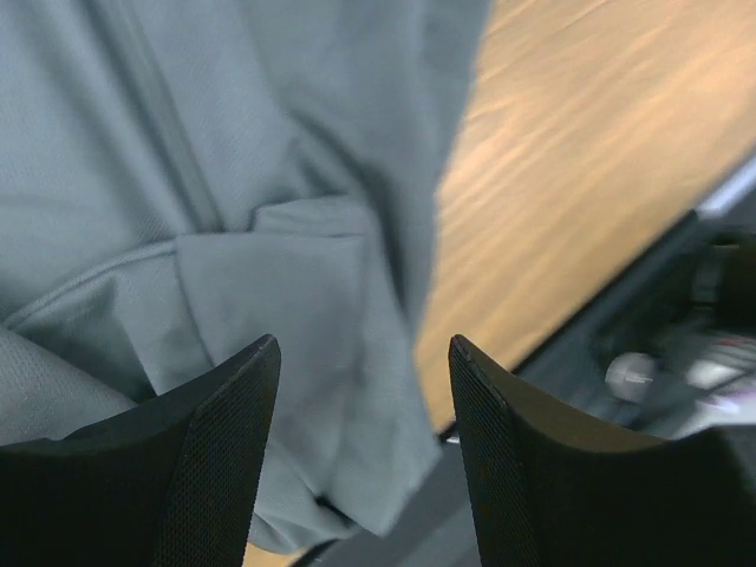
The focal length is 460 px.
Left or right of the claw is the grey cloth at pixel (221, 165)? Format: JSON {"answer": "left"}
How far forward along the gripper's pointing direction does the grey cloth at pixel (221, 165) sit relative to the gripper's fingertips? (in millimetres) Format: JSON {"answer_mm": 62}
